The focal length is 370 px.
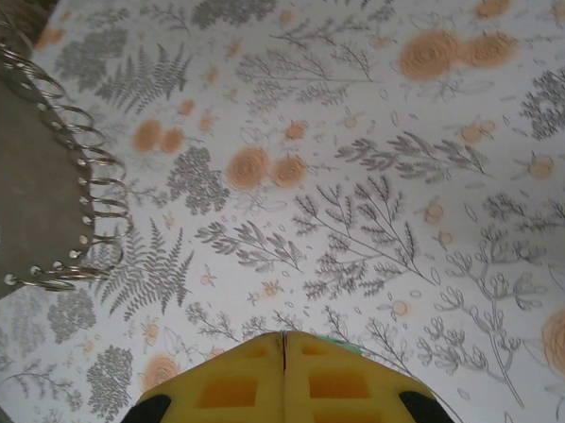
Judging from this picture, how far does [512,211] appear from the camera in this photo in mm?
230

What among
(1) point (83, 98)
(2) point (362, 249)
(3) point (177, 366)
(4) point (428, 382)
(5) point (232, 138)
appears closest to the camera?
(4) point (428, 382)

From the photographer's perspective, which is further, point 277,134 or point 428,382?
point 277,134

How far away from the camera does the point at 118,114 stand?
1.448 feet

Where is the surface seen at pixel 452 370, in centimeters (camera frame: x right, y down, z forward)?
(10.1, 9.5, 21.9)

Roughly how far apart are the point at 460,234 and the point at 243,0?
33.8 cm

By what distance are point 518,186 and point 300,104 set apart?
181 mm

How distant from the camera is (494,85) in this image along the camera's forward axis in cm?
25.9

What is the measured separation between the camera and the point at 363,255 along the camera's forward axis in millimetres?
263

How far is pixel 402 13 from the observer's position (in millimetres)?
310

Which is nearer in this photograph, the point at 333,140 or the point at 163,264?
the point at 333,140

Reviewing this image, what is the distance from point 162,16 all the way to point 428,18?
0.332 meters

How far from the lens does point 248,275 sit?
0.298 m

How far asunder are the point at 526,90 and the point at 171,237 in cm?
30.6

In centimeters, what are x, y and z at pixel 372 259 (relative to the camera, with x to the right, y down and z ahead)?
(6.3, 3.3, 25.9)

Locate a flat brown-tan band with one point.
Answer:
[29,182]

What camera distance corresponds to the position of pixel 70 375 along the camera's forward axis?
349 mm

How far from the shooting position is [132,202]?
38.3 cm
